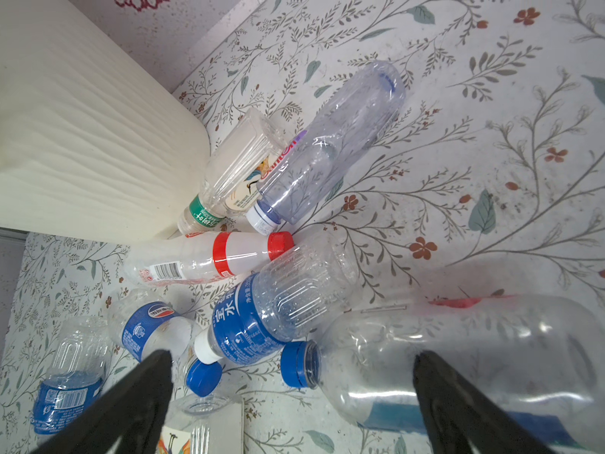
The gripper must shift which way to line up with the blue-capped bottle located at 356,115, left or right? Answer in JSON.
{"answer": "right"}

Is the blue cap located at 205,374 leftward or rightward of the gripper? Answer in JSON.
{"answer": "left"}

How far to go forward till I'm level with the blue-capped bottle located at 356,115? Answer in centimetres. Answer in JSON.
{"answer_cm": 17.0}

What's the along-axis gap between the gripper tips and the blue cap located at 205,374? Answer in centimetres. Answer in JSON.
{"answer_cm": 9.1}

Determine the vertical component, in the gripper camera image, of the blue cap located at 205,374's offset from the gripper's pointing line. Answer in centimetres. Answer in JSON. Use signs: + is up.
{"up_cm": -14.0}

